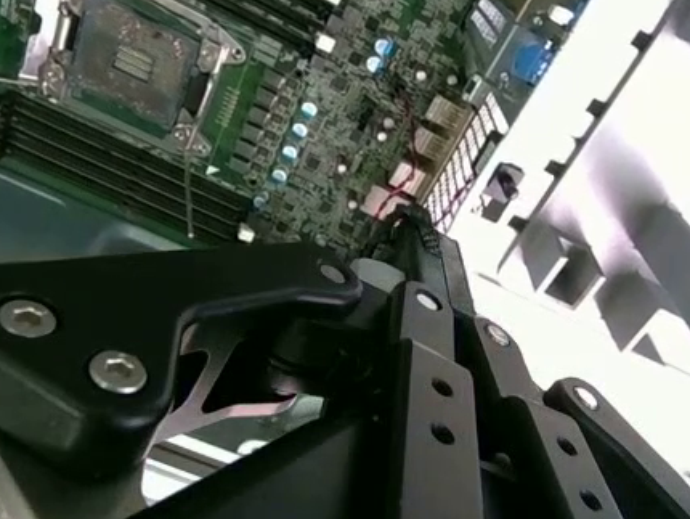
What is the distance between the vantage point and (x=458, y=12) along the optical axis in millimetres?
317

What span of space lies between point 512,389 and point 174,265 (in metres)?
0.061

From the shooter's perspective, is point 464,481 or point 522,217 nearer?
point 464,481

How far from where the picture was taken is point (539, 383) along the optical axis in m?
0.444

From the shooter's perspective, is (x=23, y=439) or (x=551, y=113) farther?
(x=551, y=113)

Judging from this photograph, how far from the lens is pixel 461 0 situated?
0.315 meters

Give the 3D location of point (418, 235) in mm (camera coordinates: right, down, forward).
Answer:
(18, -6, 157)

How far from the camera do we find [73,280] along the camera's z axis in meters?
0.088

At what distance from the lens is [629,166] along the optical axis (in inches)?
14.20

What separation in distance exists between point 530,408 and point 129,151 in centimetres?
31.4

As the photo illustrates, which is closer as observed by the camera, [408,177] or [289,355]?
[289,355]

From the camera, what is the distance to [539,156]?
19.4 cm

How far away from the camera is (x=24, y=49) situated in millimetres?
342

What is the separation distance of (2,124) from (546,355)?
362mm

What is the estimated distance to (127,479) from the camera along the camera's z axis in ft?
0.252

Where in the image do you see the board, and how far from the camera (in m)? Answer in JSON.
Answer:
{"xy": [262, 97], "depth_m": 0.338}

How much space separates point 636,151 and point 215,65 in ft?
0.772

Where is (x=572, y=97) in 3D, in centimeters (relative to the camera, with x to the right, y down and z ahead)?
(6.6, -4.7, 18.5)
